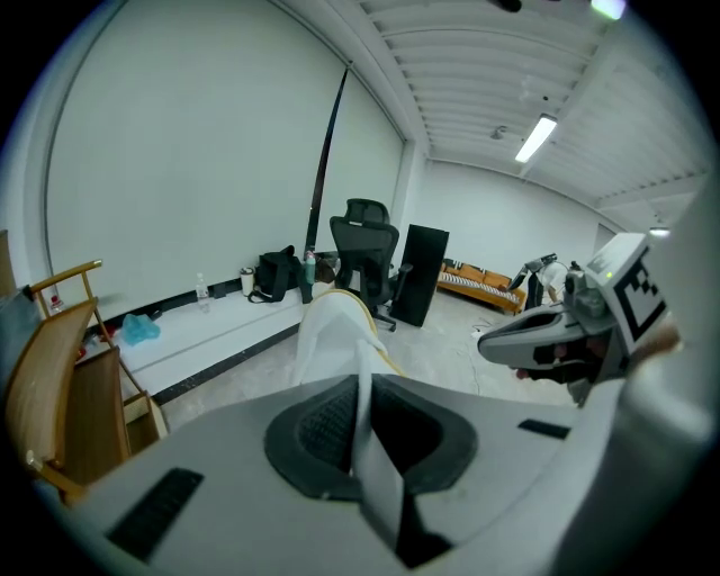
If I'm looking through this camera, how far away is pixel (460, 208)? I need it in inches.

about 121.5 inches

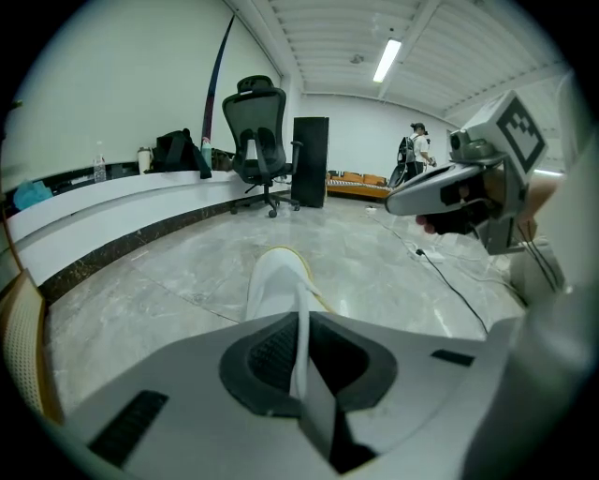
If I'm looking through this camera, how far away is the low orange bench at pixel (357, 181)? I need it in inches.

about 127.4 inches

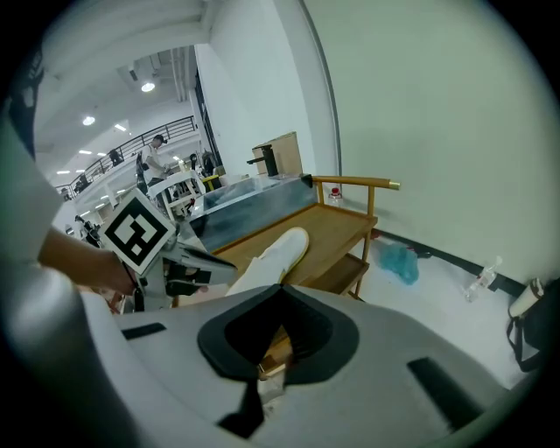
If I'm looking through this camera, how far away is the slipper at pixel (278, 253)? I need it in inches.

about 12.4 inches

